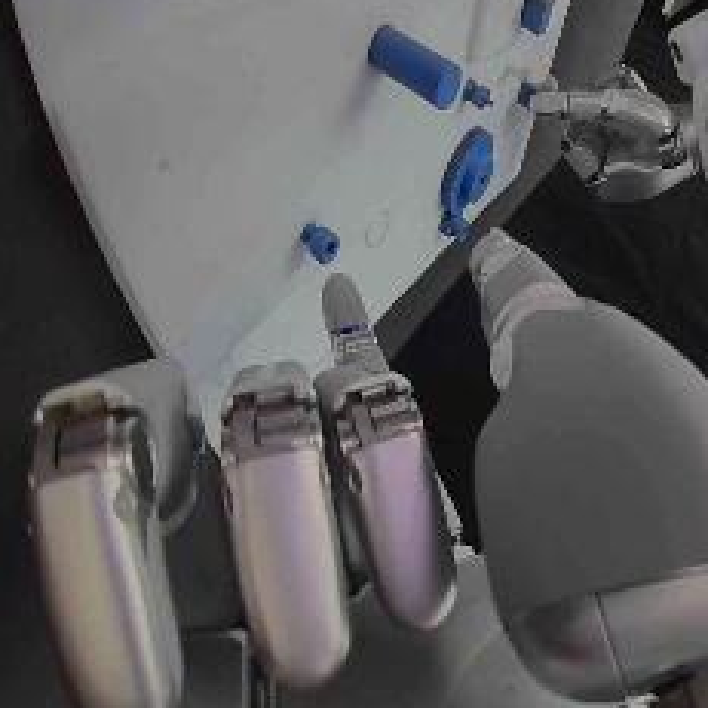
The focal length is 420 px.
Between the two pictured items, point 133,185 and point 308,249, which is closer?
point 133,185

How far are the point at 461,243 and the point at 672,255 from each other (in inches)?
33.34

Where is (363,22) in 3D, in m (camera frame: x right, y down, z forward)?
(-0.002, -0.103, 0.143)

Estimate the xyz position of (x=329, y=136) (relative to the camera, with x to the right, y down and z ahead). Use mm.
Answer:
(-13, -72, 165)

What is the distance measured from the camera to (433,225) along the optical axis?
1.062 feet

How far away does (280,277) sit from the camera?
190mm

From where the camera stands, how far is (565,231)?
2.870ft

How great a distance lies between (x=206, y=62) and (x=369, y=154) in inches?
3.82

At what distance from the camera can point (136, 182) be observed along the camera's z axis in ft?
0.375

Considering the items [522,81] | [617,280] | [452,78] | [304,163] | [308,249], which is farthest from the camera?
[617,280]

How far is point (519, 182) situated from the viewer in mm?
468

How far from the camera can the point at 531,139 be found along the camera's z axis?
0.425m

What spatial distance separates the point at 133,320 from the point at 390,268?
7.48 inches

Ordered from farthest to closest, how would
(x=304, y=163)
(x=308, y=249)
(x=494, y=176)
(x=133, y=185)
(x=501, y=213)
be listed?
(x=501, y=213) → (x=494, y=176) → (x=308, y=249) → (x=304, y=163) → (x=133, y=185)

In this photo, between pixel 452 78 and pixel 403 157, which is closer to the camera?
pixel 452 78

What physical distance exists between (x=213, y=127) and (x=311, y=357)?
16.5cm

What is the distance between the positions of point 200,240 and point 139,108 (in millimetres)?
46

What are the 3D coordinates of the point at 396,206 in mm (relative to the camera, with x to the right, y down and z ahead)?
(27, -78, 266)

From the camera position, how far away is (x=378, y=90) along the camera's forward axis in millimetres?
170

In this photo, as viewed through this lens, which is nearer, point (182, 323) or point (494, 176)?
point (182, 323)

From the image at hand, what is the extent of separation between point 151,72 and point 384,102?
109 millimetres

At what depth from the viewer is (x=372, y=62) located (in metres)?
0.154

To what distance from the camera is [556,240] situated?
85.7 centimetres
